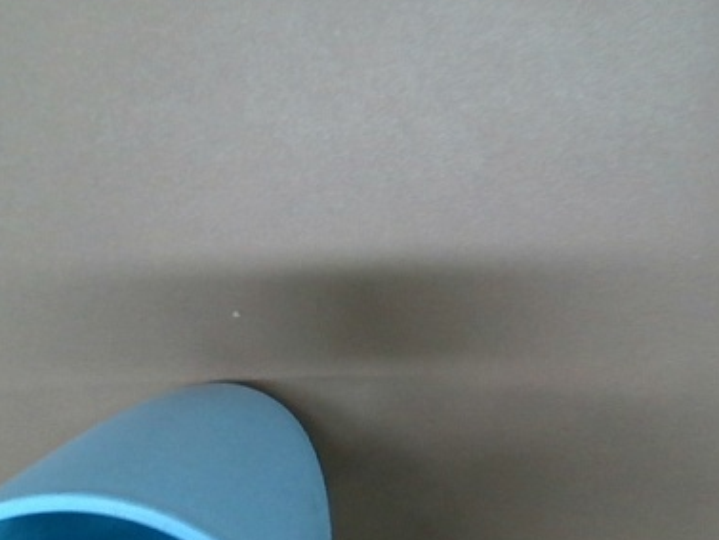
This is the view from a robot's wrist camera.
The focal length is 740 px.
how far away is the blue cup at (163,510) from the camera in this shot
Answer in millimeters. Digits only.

113

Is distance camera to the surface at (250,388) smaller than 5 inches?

no

